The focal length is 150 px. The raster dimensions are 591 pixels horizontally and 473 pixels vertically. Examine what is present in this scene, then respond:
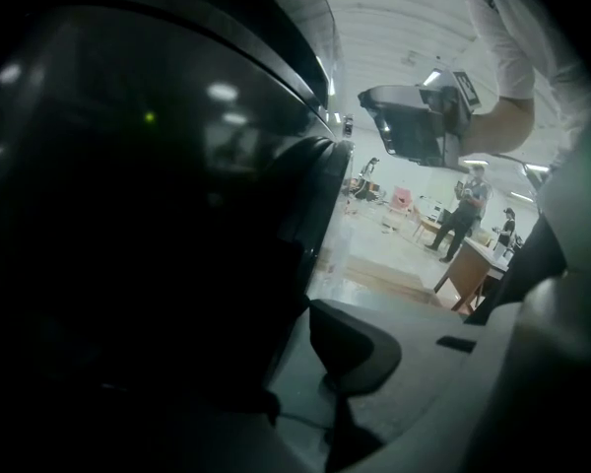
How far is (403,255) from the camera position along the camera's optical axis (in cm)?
204.1

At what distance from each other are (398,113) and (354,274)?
130.7cm

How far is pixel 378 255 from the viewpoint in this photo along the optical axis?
189.7cm

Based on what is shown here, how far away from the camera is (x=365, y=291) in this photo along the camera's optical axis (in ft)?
3.510

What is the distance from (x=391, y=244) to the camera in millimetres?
2348

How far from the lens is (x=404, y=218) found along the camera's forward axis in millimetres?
3526

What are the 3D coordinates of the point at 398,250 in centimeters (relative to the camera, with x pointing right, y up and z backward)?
(170.0, -25.1, -218.6)

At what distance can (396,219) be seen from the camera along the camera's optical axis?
11.200 feet

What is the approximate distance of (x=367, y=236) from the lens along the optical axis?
250.1 cm

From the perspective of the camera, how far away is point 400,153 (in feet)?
0.657

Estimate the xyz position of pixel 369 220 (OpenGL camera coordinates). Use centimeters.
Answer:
(177.8, 37.8, -333.2)

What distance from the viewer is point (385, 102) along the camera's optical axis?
13.3 cm

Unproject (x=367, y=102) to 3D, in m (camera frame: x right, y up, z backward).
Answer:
(0.099, 0.178, -0.145)
